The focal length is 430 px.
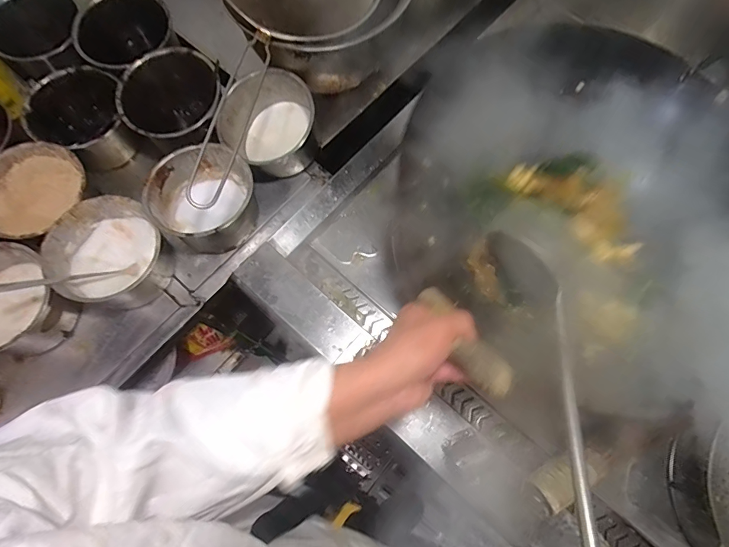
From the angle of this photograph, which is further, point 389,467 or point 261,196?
point 389,467

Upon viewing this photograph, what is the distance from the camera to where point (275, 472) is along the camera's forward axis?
1.069 feet

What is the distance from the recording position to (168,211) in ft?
2.199

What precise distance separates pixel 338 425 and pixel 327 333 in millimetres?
307

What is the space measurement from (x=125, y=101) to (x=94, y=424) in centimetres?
54.2

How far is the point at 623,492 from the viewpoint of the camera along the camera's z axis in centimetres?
60.6

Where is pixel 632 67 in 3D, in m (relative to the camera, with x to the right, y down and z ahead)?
(0.325, -0.251, 0.518)

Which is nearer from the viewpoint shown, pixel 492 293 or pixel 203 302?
pixel 492 293

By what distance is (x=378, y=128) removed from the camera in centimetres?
72.0

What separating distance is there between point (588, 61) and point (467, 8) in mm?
409

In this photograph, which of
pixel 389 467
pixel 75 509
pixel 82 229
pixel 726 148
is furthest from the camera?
pixel 389 467

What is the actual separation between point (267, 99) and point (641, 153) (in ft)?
1.808

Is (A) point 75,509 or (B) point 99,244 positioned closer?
(A) point 75,509

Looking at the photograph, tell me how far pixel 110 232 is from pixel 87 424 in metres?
0.442

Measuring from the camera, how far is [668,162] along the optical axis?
1.679 ft

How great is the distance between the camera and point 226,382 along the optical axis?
34.1cm

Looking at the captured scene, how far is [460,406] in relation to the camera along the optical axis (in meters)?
0.648

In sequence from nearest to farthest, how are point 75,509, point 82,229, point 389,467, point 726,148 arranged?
point 75,509 → point 726,148 → point 82,229 → point 389,467

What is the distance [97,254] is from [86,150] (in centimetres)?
16.4

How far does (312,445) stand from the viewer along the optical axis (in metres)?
0.329

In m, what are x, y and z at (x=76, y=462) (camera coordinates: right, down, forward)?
(-0.186, 0.122, 0.275)

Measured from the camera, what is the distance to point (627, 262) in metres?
0.528

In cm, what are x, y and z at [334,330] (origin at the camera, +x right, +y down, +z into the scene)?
(-4.5, 8.5, 64.2)
